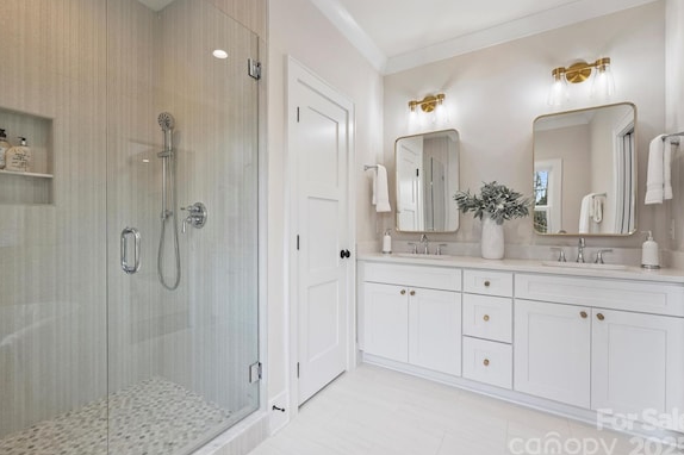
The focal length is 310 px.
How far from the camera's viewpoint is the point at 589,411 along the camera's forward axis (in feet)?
6.15

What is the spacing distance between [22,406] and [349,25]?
319 centimetres

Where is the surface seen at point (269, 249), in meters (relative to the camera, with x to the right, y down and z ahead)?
(-0.42, 0.13, 1.80)

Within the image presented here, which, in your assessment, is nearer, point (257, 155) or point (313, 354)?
point (257, 155)

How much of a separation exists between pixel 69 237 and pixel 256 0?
174 centimetres

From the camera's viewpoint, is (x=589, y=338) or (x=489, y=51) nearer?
(x=589, y=338)

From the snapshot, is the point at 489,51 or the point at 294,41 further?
the point at 489,51

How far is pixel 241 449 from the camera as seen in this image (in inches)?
62.8

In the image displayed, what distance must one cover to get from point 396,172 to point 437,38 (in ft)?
3.95

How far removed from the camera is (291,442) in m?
1.71

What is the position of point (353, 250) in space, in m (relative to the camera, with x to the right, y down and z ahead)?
(0.09, 0.19, 2.59)

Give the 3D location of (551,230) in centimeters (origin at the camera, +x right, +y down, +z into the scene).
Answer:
(160, 2, 241)

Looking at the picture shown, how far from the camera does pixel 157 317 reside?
1898 mm

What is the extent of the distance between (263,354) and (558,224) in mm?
2300

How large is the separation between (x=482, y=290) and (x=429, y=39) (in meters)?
2.18

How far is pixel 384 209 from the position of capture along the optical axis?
2832 millimetres

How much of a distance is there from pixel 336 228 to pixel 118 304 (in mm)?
1483

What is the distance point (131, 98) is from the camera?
1.81 metres

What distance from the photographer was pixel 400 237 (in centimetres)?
307

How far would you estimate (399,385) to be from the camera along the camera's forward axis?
232cm

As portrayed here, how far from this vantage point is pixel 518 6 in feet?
7.69
